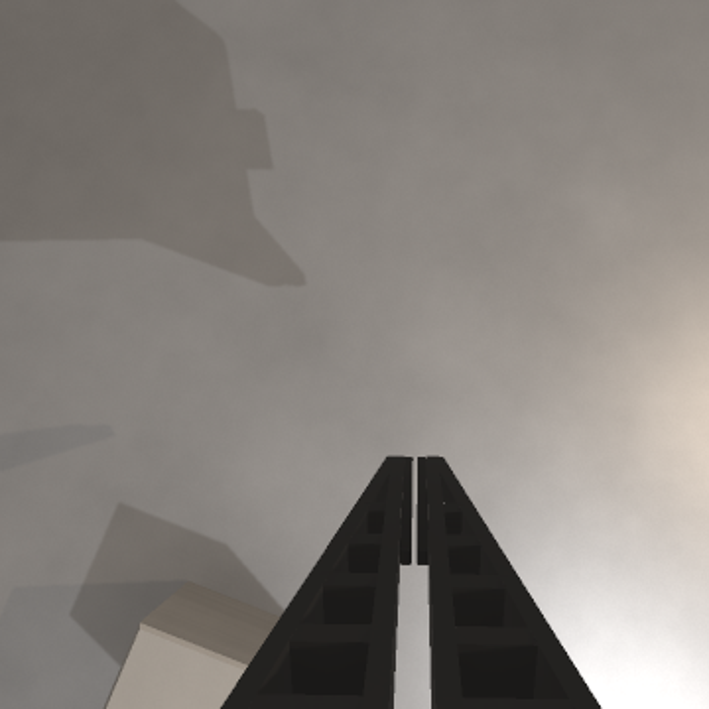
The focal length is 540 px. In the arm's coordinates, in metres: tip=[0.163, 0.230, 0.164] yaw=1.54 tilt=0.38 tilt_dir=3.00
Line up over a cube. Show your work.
Cube: pixel (190, 652)
Spot straight below the gripper: (406, 442)
Gap right in the image ≈ -0.070 m
Gap up in the image ≈ -0.065 m
Image right, in the arm's axes = (cos(yaw), sin(yaw)) = (cos(1.54), sin(1.54)) = (0.031, 1.000)
Image up, in the arm's axes = (-sin(yaw), cos(yaw)) = (-1.000, 0.031)
Move = gap right × image right + gap up × image up = -0.070 × (0.031, 1.000) + (-0.065) × (-1.000, 0.031) = (0.063, -0.072) m
Target = tip + move = (0.163, 0.230) + (0.063, -0.072) = (0.226, 0.158) m
Length of the move = √(0.063² + (-0.072)²) = 0.096 m
Lined up before the move (within 0.02 m)? 0.096 ≥ 0.02, so no
